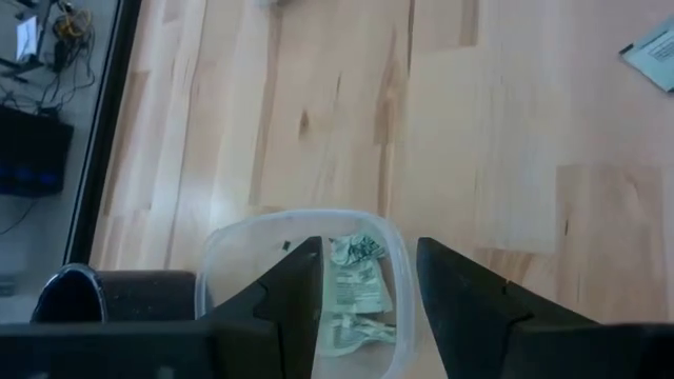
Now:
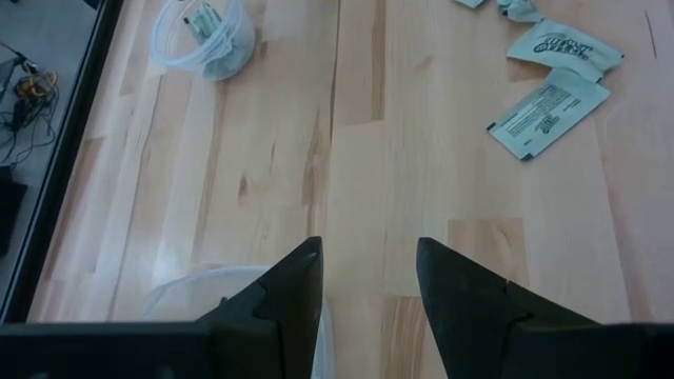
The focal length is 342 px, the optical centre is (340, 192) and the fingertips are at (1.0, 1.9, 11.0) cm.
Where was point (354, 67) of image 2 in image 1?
out of view
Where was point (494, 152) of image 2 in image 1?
[628, 82]
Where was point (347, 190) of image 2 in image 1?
[428, 128]
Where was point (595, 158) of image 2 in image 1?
out of view
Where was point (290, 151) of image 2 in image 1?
[359, 83]
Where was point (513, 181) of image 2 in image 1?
[651, 120]
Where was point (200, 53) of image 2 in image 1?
out of view
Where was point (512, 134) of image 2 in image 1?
[658, 58]
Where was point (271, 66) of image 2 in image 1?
out of view
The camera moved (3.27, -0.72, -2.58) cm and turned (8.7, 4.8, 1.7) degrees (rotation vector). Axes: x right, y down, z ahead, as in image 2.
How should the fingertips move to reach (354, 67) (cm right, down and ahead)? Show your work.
Same point in image 1: out of view, so can't triangulate
Depth ~ 28.5 cm
Right of the camera = (x - centre x) * depth / focal length = (354 - 340) * 28.5 / 342 = 1.2 cm
Down from the camera = (y - centre y) * depth / focal length = (67 - 192) * 28.5 / 342 = -10.4 cm
From the fingertips = (right, down, depth) - fingertips = (1.2, -10.4, 28.5) - (1.0, 1.9, 11.0) = (0.2, -12.3, 17.5) cm
Between the fingers? no
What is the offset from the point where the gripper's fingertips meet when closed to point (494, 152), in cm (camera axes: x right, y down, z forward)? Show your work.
Same point in image 1: (628, 82)
Lens distortion: small
Without the rotation = (628, 82) rotated by (-8.7, -4.8, -1.7) degrees = (571, 135)
Disparity in x = 571 - 494 = 77 px
Pixels from centre = 571 - 340 = 231 px
Depth = (focal length * move right - pixels from centre * move ahead) / disparity = (342 * 3.27 - 231 * (-2.58)) / 77 = (1118.34 - (-595.98)) / 77 = 1714.32 / 77 = 22.3 cm
Right of the camera = (x - centre x) * depth / focal length = (494 - 340) * 22.3 / 342 = 10.0 cm
Down from the camera = (y - centre y) * depth / focal length = (152 - 192) * 22.3 / 342 = -2.6 cm
From the fingertips = (right, down, depth) - fingertips = (10.0, -2.6, 22.3) - (1.0, 1.9, 11.0) = (9.0, -4.5, 11.3) cm
Between the fingers? no
